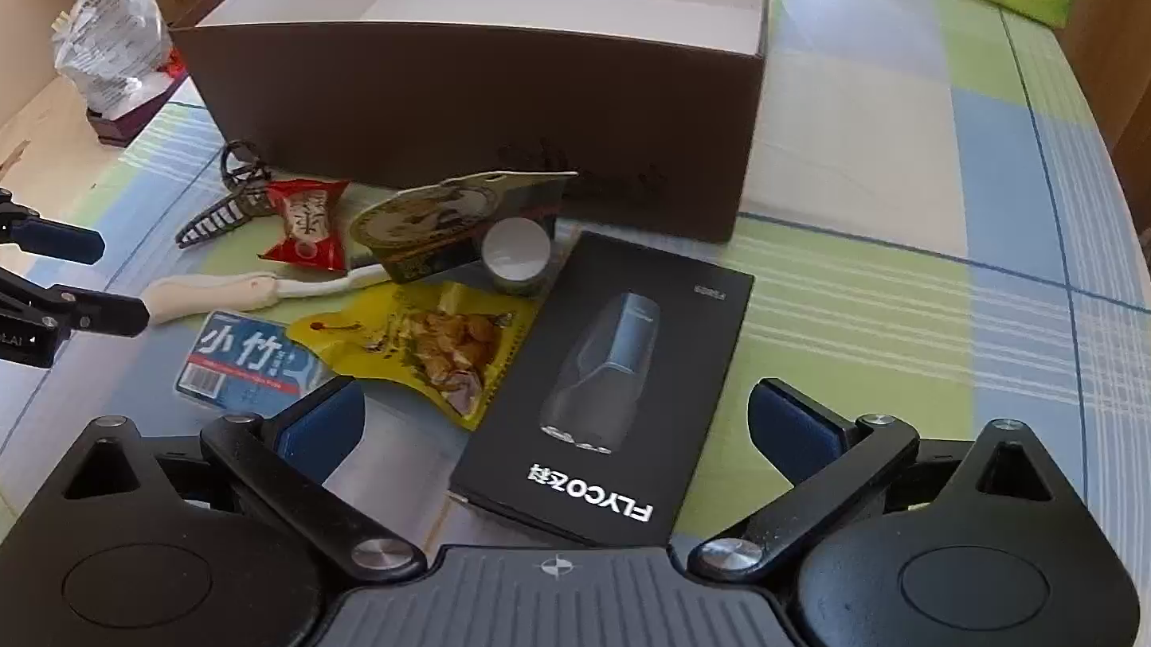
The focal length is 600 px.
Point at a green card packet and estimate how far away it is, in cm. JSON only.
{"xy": [438, 216], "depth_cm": 24.2}
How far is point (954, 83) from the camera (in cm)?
36.9
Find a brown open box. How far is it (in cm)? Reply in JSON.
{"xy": [478, 104], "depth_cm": 27.5}
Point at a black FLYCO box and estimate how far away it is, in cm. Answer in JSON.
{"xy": [612, 383], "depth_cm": 21.4}
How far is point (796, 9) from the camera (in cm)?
44.2
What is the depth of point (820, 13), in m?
0.43
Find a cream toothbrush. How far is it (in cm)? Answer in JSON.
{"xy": [223, 291], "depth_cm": 29.7}
